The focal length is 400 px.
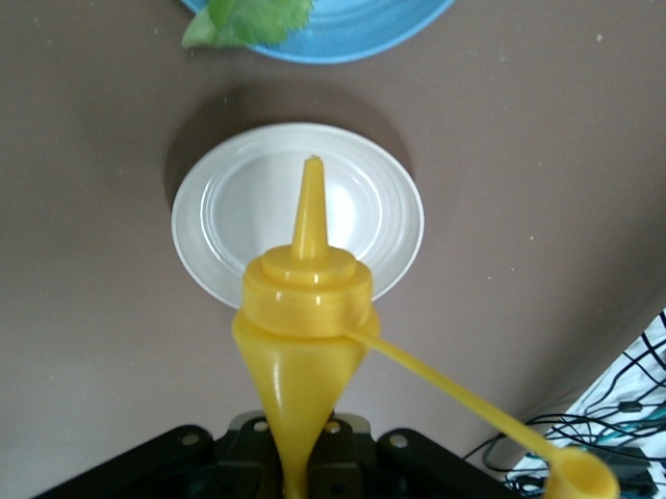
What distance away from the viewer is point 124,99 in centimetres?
26.2

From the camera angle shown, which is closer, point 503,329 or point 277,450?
point 277,450

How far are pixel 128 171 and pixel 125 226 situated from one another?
0.178 ft

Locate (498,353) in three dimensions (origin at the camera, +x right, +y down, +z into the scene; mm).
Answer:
(211, 133, 518)

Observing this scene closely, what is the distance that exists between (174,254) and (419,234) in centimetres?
21.3

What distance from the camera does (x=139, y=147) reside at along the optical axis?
0.934ft

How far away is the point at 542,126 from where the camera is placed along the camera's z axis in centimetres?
30.6

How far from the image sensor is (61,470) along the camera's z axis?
24.31 inches

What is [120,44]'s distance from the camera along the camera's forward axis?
241 mm

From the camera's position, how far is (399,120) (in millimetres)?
291

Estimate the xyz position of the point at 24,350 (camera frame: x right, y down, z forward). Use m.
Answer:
(-0.328, 0.105, 0.421)

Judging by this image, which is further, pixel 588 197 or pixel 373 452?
pixel 588 197

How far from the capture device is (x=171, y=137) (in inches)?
11.11

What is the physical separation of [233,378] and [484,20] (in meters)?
0.447

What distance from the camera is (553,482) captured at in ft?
0.292

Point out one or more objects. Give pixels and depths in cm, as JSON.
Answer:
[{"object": "beige plate", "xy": [209, 224], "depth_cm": 32.6}, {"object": "bottle", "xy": [306, 311], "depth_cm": 10.4}]

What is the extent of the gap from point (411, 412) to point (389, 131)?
1.500 ft

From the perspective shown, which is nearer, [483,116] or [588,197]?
[483,116]
